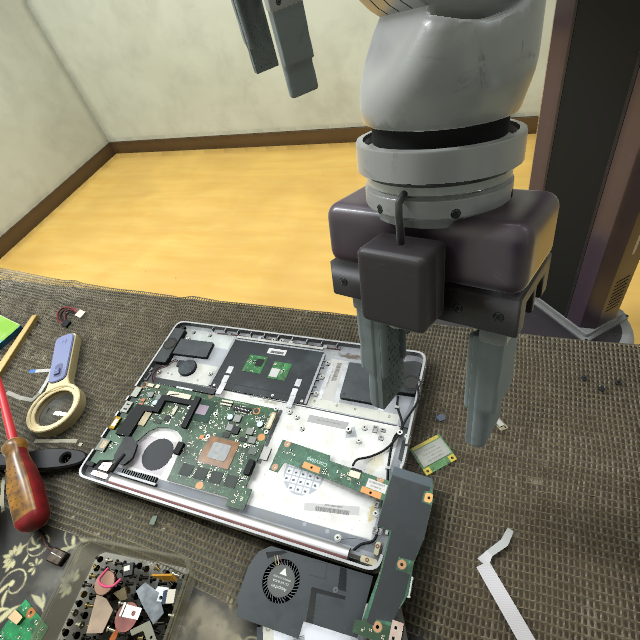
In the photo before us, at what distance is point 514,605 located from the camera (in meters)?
0.30

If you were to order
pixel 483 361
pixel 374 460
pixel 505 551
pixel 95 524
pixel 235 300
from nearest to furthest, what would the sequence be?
pixel 483 361 < pixel 505 551 < pixel 374 460 < pixel 95 524 < pixel 235 300

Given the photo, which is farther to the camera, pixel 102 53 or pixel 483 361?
pixel 102 53

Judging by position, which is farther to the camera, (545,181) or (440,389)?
(545,181)

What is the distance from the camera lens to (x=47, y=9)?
2.36m

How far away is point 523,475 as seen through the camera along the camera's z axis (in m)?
0.35

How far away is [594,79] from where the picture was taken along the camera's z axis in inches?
27.44

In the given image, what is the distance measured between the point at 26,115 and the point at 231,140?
1113mm

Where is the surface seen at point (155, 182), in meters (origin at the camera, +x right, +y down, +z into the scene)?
(-0.962, -0.804, 2.570)

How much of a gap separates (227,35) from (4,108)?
1.25 metres

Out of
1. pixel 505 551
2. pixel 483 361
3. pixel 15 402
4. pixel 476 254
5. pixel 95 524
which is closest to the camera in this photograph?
pixel 476 254

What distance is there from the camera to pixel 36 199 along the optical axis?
99.55 inches

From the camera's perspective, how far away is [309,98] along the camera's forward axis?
2.27 m

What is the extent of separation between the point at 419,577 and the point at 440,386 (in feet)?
0.54

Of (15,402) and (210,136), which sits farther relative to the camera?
(210,136)

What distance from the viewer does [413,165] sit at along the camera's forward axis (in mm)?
164

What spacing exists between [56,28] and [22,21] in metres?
0.16

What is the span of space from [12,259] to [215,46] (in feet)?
5.04

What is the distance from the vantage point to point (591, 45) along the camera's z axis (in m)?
0.68

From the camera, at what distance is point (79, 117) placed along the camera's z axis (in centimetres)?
272.4

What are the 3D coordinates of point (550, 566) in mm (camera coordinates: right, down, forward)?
(163, 174, 310)

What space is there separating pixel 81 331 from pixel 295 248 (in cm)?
132.5

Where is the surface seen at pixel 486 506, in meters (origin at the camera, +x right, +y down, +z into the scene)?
(0.131, 0.146, 0.345)
